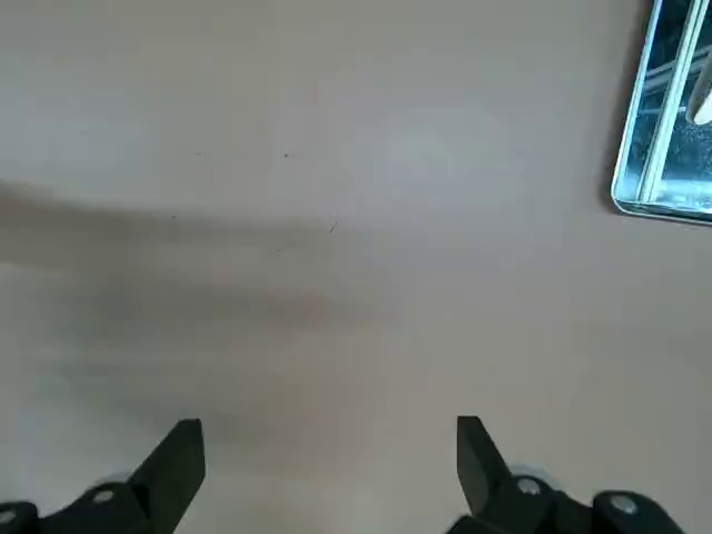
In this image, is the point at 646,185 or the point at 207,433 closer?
the point at 646,185

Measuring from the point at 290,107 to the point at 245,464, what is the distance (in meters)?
0.46

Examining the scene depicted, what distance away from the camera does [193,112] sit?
497mm

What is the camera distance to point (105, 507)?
0.300ft

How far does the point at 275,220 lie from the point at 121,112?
0.22 meters

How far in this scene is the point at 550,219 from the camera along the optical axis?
51.3 cm

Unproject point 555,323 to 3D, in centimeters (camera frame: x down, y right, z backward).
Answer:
(6.8, 24.7, -53.4)

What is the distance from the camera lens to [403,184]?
0.51 metres

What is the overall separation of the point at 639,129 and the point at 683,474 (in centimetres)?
45.1

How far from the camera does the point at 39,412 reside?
562 mm

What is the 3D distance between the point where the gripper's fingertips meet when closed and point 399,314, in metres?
0.39

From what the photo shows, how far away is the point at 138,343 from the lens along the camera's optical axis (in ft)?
1.79

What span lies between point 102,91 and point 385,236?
369mm

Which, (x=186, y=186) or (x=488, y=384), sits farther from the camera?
(x=488, y=384)

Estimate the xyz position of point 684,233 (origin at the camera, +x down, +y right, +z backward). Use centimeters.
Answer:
(-4.3, 39.3, -51.3)

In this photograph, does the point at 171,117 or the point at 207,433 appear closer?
the point at 171,117

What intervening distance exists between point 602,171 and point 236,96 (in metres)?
0.43

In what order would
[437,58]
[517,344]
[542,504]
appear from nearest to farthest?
[542,504] → [437,58] → [517,344]

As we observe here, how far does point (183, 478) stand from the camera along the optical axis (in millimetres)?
124

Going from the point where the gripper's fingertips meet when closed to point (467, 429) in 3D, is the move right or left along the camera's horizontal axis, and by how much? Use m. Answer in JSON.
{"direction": "right", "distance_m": 0.043}

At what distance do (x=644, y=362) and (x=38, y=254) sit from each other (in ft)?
2.53

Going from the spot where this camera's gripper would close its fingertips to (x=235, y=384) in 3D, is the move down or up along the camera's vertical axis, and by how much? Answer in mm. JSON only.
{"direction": "down", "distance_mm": 94}

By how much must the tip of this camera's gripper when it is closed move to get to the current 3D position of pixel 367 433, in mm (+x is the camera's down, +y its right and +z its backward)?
(161, 22, -407)

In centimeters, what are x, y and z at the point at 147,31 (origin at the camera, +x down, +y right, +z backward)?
(-26.8, -23.7, -48.3)

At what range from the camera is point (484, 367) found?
54.5 centimetres

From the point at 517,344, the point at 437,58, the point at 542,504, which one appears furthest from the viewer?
the point at 517,344

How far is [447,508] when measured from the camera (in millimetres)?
580
